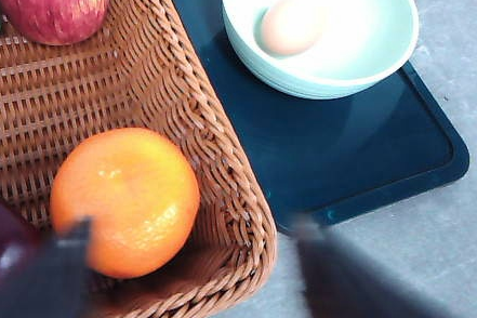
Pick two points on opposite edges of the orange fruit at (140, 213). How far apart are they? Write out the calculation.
Physical span ≈ 7.3 cm
Edges: (76, 147), (177, 251)
Span in the image = √((177 - 76)² + (251 - 147)²) = 145 px
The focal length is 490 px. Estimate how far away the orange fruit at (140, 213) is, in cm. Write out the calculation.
Distance from the camera = focal length · physical span / span in the image = 490 · 7.3 / 145 = 24.7 cm
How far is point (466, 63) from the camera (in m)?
0.410
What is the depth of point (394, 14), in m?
0.358
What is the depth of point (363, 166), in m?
0.343
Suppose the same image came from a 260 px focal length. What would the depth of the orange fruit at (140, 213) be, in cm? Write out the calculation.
Distance from the camera = focal length · physical span / span in the image = 260 · 7.3 / 145 = 13.1 cm
